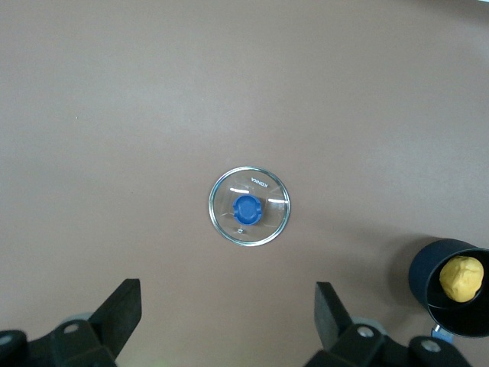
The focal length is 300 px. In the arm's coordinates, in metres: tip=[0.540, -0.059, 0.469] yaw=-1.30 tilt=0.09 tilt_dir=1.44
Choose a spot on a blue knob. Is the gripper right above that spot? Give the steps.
Blue knob: pixel (247, 206)
Going straight down, the gripper lands at: (258, 206)
Gap right in the image ≈ -0.022 m
Gap up in the image ≈ 0.002 m
Image right, in the arm's axes = (cos(yaw), sin(yaw)) = (cos(-1.30), sin(-1.30)) = (0.267, -0.964)
Image up, in the arm's axes = (-sin(yaw), cos(yaw)) = (0.964, 0.267)
Move = gap right · image right + gap up · image up = -0.022 · (0.267, -0.964) + 0.002 · (0.964, 0.267) = (-0.004, 0.022) m
New position = tip + move = (0.540, -0.059) + (-0.004, 0.022) = (0.536, -0.037) m
Distance to move = √((-0.004)² + 0.022²) = 0.022 m
Lined up (within 0.02 m)? 0.022 ≥ 0.02, so no
